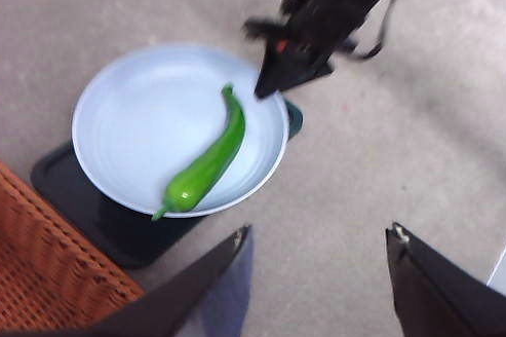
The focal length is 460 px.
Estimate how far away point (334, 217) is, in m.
0.50
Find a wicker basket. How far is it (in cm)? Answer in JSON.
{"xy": [50, 281], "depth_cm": 40.0}
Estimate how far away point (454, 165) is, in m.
0.58
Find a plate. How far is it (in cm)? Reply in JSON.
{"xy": [151, 111], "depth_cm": 50.5}
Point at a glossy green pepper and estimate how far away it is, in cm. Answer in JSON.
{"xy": [192, 183], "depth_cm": 43.4}
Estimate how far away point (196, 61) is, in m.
0.55
